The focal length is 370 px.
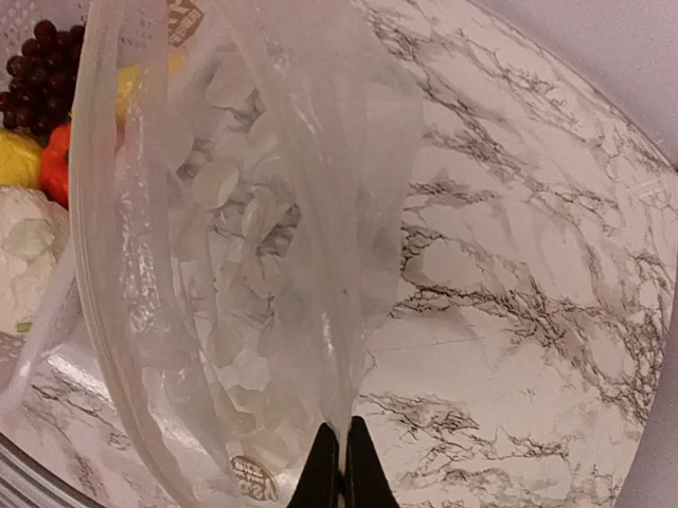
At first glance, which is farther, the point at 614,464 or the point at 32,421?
the point at 614,464

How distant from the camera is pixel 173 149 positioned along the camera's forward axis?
0.916 feet

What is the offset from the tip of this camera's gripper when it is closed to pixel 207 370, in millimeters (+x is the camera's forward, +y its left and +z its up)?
(171, 97, -42)

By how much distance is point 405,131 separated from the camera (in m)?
0.34

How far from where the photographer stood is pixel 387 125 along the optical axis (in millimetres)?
333

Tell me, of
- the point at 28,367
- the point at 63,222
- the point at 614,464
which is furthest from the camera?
the point at 614,464

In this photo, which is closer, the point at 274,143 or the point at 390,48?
the point at 274,143

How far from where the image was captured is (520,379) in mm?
309

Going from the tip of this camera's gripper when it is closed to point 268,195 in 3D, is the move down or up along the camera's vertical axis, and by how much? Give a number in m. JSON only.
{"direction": "up", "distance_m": 0.098}

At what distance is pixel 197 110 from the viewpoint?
0.29 meters

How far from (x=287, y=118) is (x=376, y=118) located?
8.6cm

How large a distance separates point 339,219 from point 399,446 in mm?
203

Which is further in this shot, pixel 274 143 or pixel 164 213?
pixel 274 143

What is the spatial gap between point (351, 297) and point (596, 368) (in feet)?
1.00

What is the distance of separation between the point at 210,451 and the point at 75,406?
4.96 inches

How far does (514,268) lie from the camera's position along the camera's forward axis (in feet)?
1.08

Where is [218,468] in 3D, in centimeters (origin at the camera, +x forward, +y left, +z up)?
(25.1, 9.0, -17.6)

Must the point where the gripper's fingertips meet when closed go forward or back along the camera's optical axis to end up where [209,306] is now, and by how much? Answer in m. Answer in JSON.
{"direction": "forward", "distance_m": 0.179}

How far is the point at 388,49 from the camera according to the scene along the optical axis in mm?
353

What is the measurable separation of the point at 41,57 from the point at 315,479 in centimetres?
37.4

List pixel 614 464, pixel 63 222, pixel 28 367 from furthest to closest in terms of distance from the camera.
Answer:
pixel 614 464, pixel 28 367, pixel 63 222

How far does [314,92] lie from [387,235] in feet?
0.49

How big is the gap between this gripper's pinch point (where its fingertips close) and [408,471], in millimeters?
242

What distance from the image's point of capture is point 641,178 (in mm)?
396

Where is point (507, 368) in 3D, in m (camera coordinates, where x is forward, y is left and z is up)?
(0.309, -0.170, -0.112)

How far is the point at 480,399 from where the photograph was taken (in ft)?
0.98

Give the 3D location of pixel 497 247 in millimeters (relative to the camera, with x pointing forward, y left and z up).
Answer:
(329, -162, 4)
